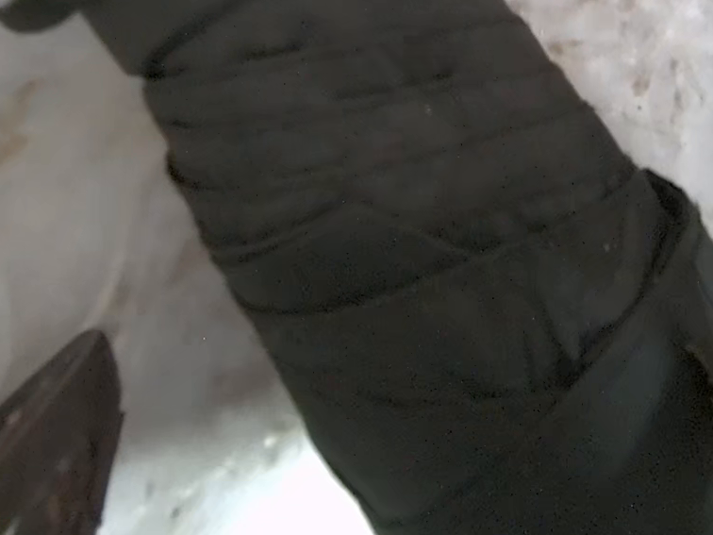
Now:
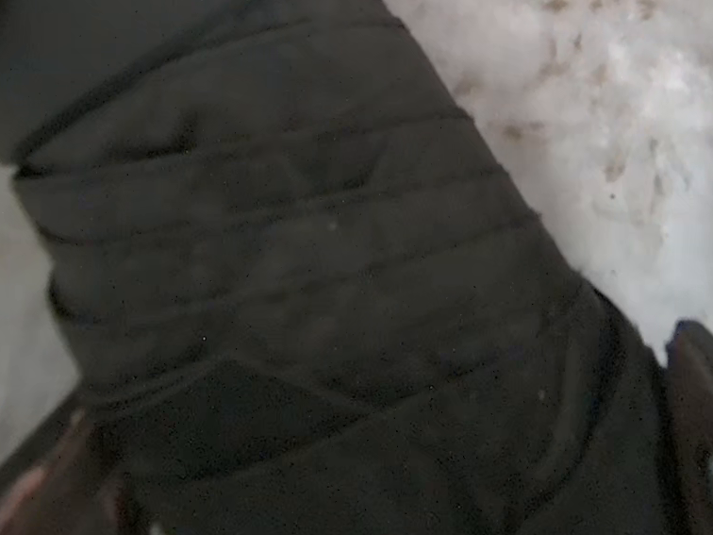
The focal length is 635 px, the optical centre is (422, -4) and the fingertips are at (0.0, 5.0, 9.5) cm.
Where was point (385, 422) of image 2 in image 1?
[483, 263]
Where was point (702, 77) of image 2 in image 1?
out of view
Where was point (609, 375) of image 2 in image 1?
[667, 233]
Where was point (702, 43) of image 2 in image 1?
out of view
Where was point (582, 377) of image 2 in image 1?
[640, 235]
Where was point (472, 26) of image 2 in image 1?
out of view
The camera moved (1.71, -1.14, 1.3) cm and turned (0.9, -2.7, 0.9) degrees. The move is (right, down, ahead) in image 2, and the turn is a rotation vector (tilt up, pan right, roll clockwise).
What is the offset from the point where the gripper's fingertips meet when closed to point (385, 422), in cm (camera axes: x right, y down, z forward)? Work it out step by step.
Same point in image 1: (483, 263)
Lens distortion: small
Without the rotation = (483, 263) rotated by (-0.9, 2.7, -0.9) degrees = (518, 275)
Parallax in y = 275 - 422 = -147 px
Pixels from centre = 275 - (-4) = 279 px
Depth = (focal length · move down - pixels from centre · move ahead) / parallax = (635 · (-1.14) - 279 · 1.3) / (-147) = (-723.9 - 362.7) / (-147) = -1086.6 / (-147) = 7.4 cm
Right of the camera ≈ -0.4 cm
Down from the camera ≈ 4.6 cm
Offset = (right, down, depth) - fingertips = (-0.4, 4.6, 7.4) - (0.0, 5.0, 9.5) = (-0.4, -0.4, -2.1) cm
Would closing now pinch that exact spot? maybe
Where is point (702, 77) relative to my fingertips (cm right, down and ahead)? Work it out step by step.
Same point in image 1: out of view, so can't triangulate
Depth by eye ≈ 12.7 cm
Right of the camera = (x - centre x) · depth / focal length = (702 - 422) · 12.7 / 635 = 5.6 cm
Down from the camera = (y - centre y) · depth / focal length = (77 - (-4)) · 12.7 / 635 = 1.6 cm
Offset = (right, down, depth) - fingertips = (5.6, 1.6, 12.7) - (0.0, 5.0, 9.5) = (5.6, -3.4, 3.2) cm
Would closing now pinch that exact spot? no
